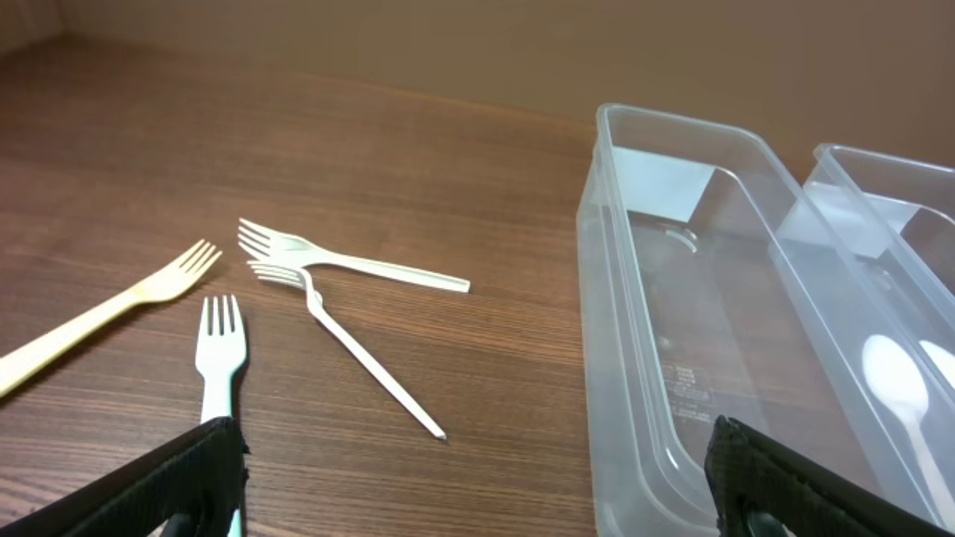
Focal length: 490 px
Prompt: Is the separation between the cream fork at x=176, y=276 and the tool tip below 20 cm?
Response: no

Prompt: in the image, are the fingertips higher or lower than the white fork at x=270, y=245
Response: lower

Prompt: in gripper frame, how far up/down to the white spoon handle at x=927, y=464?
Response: 10.4 cm down

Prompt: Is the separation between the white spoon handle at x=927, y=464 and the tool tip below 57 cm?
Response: yes

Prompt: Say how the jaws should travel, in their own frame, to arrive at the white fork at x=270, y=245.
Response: 14.8 cm left, 6.4 cm down, 24.7 cm forward

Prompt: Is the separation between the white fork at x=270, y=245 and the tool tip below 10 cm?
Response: no

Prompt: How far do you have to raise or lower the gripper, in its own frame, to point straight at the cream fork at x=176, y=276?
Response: 6.7 cm down

